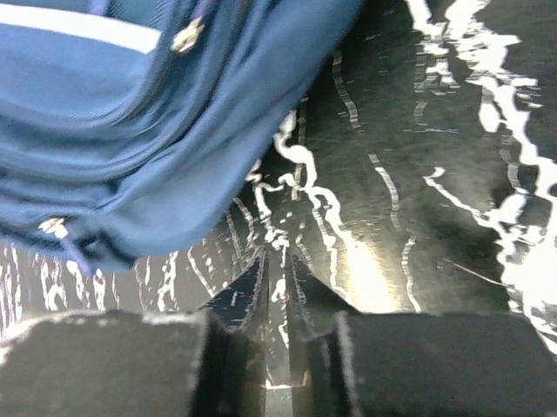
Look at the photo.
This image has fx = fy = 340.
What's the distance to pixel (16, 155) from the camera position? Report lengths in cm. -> roughly 19.2 centimeters
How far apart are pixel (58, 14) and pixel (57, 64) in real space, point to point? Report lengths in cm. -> roughly 2.8 centimeters
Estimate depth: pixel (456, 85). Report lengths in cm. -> roughly 20.1 centimeters
